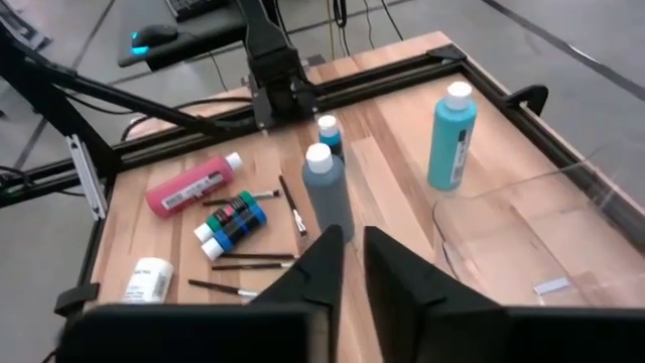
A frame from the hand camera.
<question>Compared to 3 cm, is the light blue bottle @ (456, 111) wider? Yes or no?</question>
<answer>yes</answer>
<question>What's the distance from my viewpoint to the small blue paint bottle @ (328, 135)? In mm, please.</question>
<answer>Roughly 492 mm from the viewpoint.</answer>
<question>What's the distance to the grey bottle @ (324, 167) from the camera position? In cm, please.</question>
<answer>It's 35.6 cm away.</answer>
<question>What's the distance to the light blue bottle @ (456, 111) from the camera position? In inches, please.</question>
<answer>Approximately 15.6 in.</answer>
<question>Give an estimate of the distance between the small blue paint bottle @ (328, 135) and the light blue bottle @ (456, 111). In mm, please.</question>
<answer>Approximately 182 mm.</answer>
